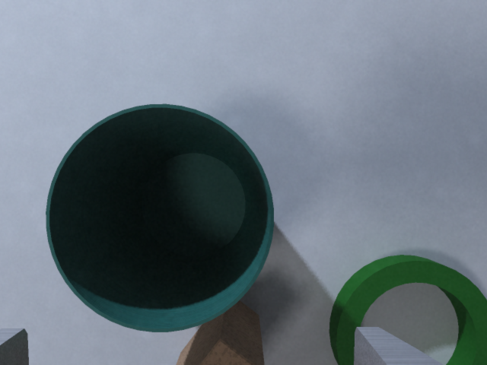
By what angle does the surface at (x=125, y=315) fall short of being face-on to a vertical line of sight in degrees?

Roughly 90 degrees

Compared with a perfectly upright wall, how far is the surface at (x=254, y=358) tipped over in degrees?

Roughly 0 degrees

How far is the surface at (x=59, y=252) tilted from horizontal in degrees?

Roughly 89 degrees

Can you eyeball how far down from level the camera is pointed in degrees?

Roughly 90 degrees

